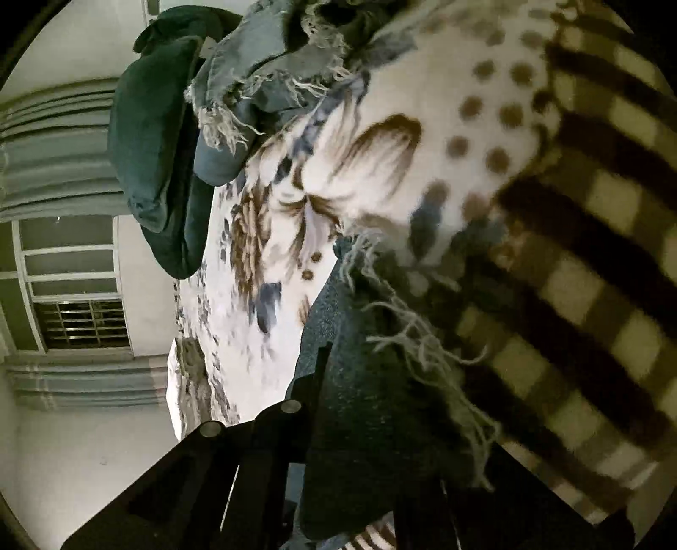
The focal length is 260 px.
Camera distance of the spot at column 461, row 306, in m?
0.10 m
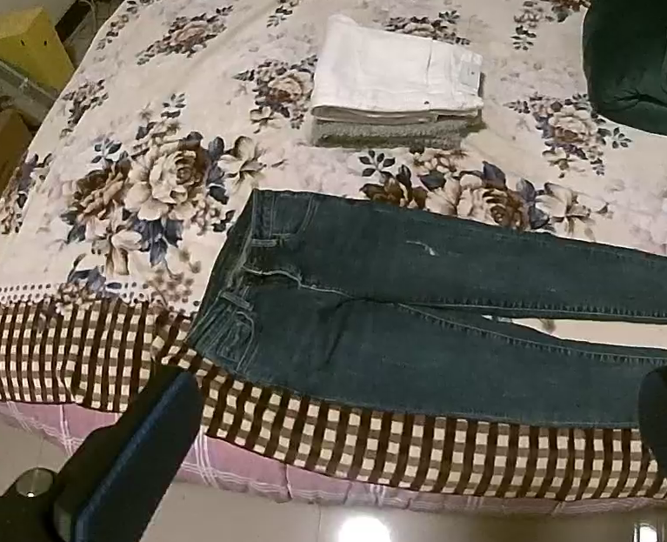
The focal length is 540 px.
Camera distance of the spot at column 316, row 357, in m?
0.76 m
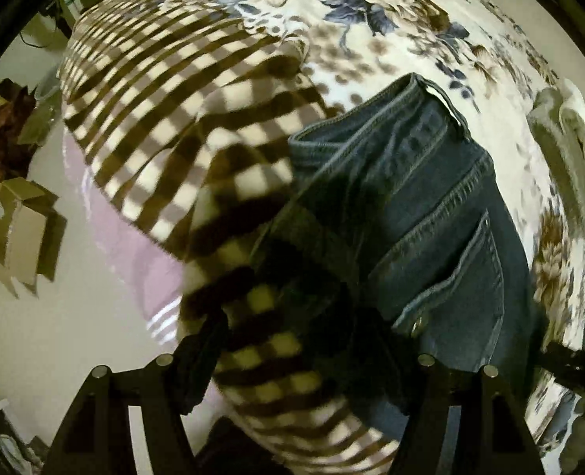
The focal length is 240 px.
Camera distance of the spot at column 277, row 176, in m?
0.13 m
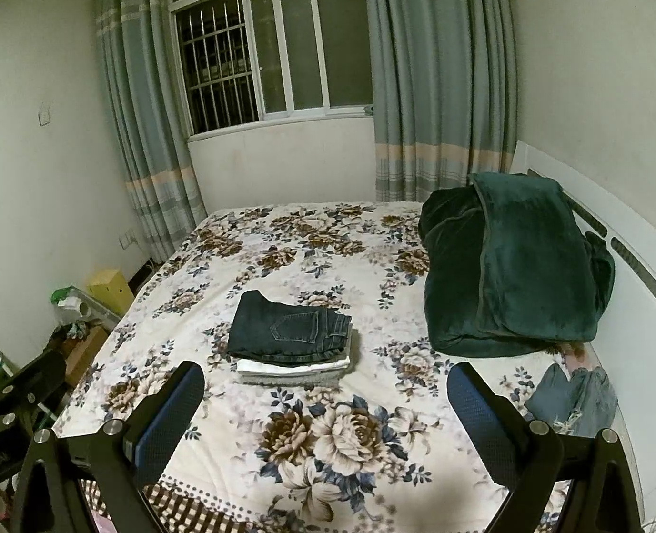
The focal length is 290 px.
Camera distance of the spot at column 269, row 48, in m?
1.58 m
